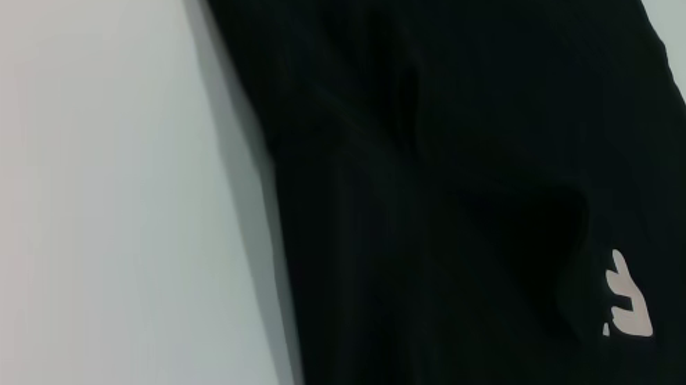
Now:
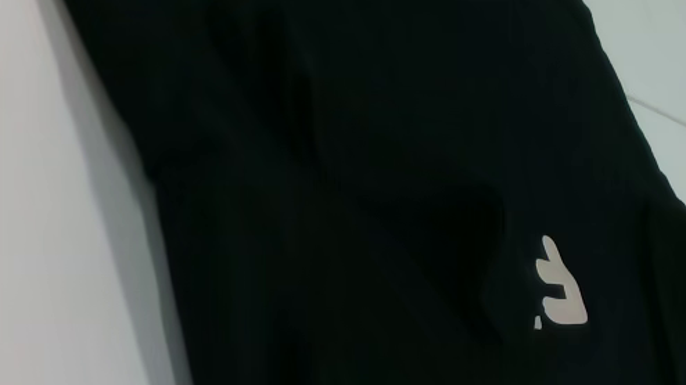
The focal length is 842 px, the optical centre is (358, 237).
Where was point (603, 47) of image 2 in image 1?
[674, 81]
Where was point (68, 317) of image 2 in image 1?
[200, 265]
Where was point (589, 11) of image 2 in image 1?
[662, 44]
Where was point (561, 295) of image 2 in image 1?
[629, 307]
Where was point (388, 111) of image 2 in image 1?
[477, 116]
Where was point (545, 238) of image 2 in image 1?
[615, 252]
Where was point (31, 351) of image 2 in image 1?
[169, 289]
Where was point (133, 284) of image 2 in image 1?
[254, 244]
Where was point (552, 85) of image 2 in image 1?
[625, 110]
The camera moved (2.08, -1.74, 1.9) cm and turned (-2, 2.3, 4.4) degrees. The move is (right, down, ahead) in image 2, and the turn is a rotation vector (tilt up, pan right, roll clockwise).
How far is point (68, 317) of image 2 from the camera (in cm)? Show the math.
In image 1: (200, 265)
Lens distortion: small
Without the rotation = (200, 265) rotated by (2, -2.3, -4.4) degrees = (166, 249)
Disparity in x = 166 - 68 = 98 px
Pixels from centre = 166 - 358 = -192 px
Depth = (focal length * move right - pixels from centre * move ahead) / disparity = (842 * 2.08 - (-192) * 1.9) / 98 = (1751.36 - (-364.8)) / 98 = 2116.16 / 98 = 21.6 cm
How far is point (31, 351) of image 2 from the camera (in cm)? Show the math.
In image 1: (169, 289)
Lens distortion: small
Without the rotation = (169, 289) rotated by (2, -2.3, -4.4) degrees = (137, 276)
Disparity in x = 137 - 31 = 106 px
Pixels from centre = 137 - 358 = -221 px
Depth = (focal length * move right - pixels from centre * move ahead) / disparity = (842 * 2.08 - (-221) * 1.9) / 106 = (1751.36 - (-419.9)) / 106 = 2171.26 / 106 = 20.5 cm
